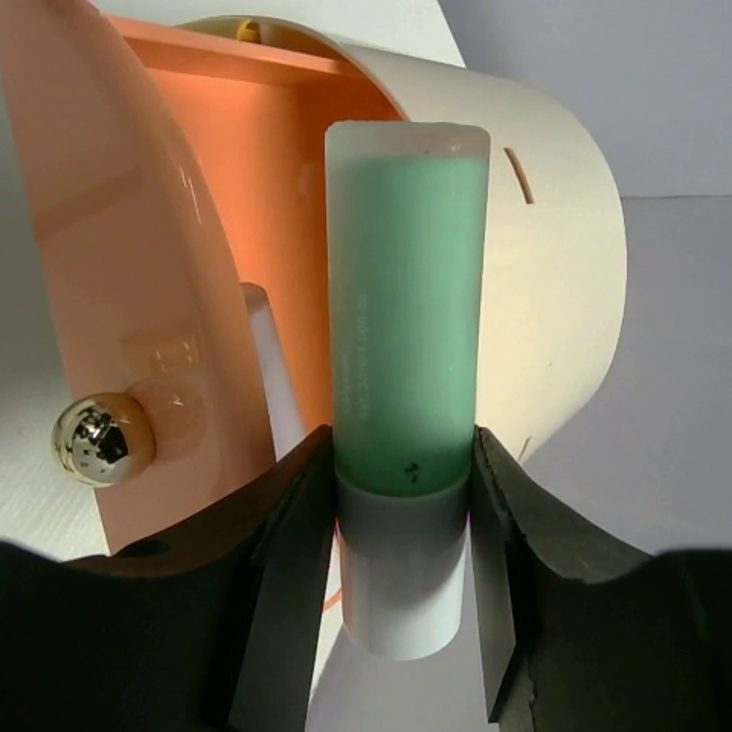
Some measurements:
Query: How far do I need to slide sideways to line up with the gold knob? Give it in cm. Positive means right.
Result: -7.0
